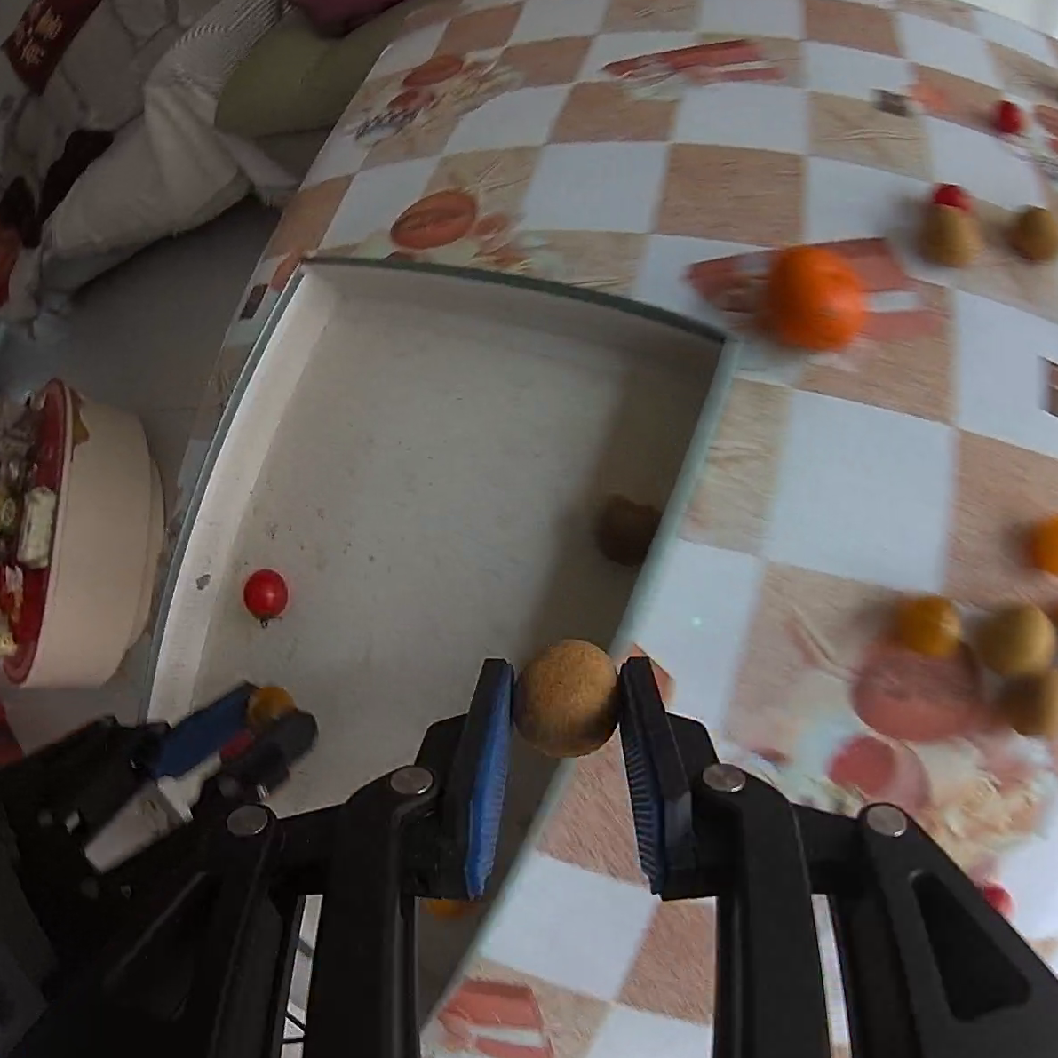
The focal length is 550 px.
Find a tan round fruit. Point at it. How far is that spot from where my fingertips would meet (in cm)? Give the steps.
Where the fingertips would meet: pixel (568, 690), depth ≈ 12.9 cm
Tan round fruit: pixel (564, 709), depth ≈ 10.8 cm
Ahead = object depth - fingertip depth = 10.8 - 12.9 = -2.1 cm
Right of the fingertips ≈ -0.1 cm
Down from the fingertips ≈ -0.2 cm
Straight-line distance = √(ahead² + right² + down²) = √((-2.1)² + (-0.1)² + (-0.2)²) = 2.1 cm
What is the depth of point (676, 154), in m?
0.211
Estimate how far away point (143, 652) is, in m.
1.104
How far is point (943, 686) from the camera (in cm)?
15.2
